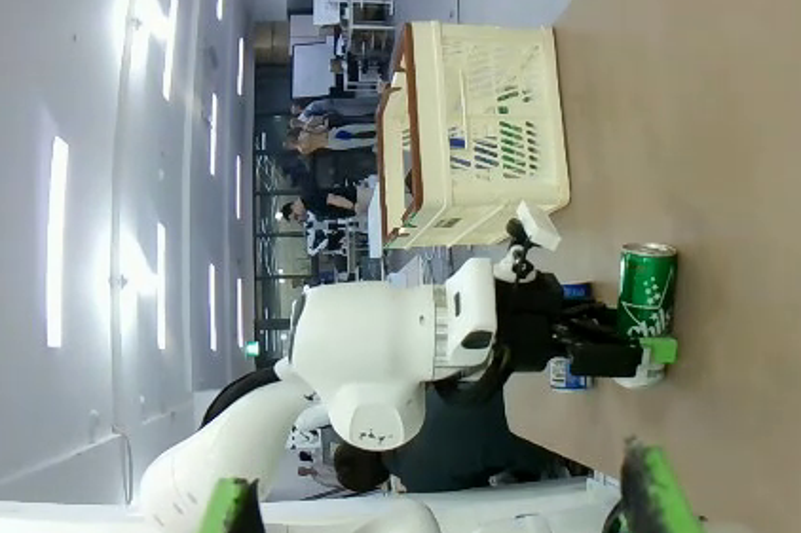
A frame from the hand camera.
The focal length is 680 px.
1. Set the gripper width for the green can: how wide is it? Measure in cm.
5.3
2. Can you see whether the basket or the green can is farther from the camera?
basket
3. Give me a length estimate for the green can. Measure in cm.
8.9
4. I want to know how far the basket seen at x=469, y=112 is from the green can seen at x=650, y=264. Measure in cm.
35.4
